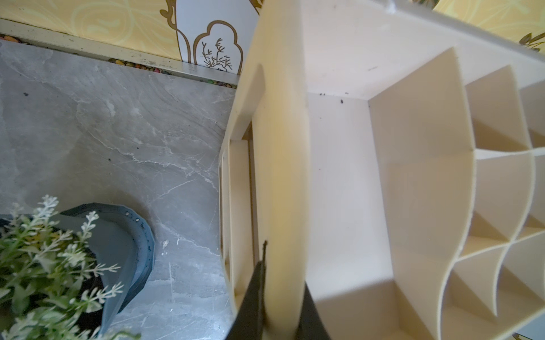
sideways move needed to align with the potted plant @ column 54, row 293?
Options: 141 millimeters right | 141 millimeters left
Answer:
141 millimeters left
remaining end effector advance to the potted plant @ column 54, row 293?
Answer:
12 millimeters
